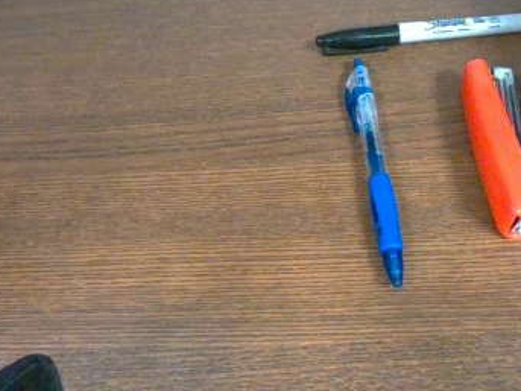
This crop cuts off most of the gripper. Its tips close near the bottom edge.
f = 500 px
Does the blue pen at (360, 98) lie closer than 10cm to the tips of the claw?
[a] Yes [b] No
[b] No
